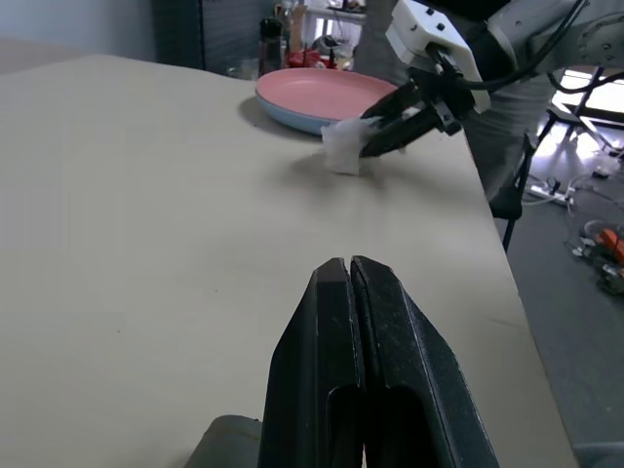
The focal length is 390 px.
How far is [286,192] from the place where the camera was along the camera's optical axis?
1.042 ft

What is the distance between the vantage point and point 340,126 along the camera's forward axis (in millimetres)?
344

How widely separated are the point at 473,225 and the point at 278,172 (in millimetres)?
171

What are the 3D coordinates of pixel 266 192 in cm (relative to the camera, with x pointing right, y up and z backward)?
(-3.7, 3.4, -31.4)

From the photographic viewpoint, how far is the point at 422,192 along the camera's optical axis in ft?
1.136

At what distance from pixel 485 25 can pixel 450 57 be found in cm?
7.1

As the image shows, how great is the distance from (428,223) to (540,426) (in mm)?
162

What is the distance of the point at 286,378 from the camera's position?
0.062 meters

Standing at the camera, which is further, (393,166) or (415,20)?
(393,166)

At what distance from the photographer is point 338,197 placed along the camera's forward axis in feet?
1.056

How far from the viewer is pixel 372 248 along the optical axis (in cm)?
27.0

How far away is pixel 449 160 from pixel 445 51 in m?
0.170

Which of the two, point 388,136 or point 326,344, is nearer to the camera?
point 326,344

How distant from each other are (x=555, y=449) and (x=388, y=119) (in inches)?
10.70

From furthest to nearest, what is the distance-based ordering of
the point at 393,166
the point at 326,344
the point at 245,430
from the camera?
the point at 393,166
the point at 245,430
the point at 326,344

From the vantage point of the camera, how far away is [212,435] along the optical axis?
0.423 ft

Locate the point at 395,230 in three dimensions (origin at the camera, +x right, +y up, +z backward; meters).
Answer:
(0.063, 0.003, -0.291)

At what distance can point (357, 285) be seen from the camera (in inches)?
3.19

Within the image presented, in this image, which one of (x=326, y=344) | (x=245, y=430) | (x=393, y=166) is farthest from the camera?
(x=393, y=166)

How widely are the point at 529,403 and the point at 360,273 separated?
6.14 inches

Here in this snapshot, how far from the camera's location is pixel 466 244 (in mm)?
288

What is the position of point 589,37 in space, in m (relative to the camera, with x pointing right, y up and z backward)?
(0.211, 0.150, -0.290)

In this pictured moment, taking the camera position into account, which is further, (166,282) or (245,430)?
(166,282)
